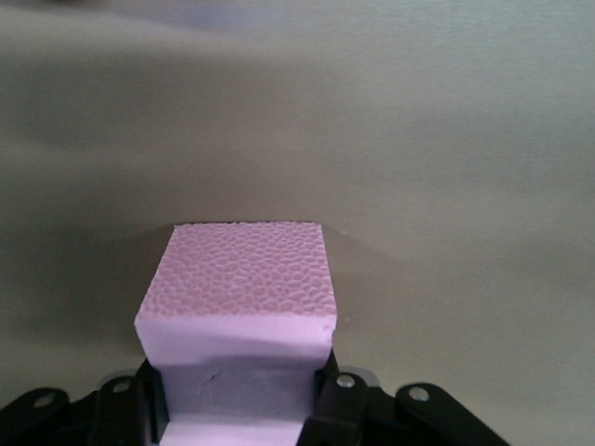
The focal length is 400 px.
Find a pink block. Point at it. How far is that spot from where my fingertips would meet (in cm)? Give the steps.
Where the fingertips would meet: pixel (245, 344), depth: about 16.4 cm
Pink block: pixel (235, 320), depth: about 11.4 cm
Forward = object depth - fingertip depth = 11.4 - 16.4 = -5.0 cm
Right of the fingertips: about 0.1 cm
Down from the fingertips: about -2.5 cm
Total distance = sqrt(forward^2 + right^2 + down^2) = sqrt((-5.0)^2 + 0.1^2 + (-2.5)^2) = 5.6 cm
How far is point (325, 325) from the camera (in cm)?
11.4
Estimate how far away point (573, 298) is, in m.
0.174
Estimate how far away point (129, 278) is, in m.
0.176
